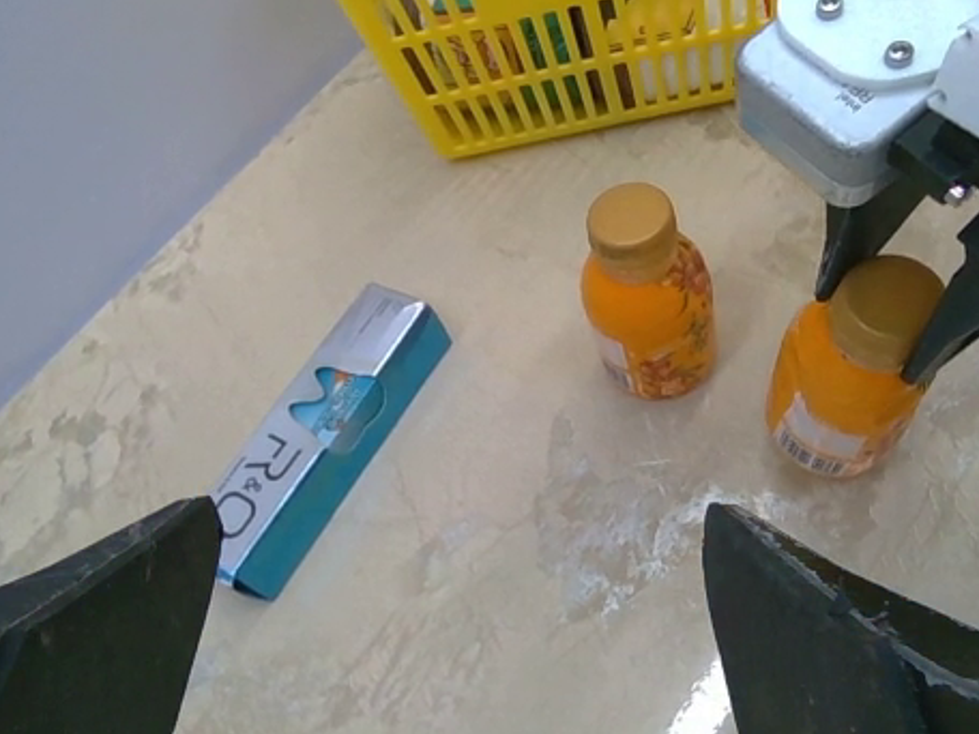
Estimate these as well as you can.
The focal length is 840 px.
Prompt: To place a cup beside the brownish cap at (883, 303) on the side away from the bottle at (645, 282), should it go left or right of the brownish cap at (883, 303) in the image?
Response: right

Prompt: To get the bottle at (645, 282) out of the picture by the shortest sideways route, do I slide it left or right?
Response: right

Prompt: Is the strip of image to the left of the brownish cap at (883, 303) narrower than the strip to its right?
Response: no

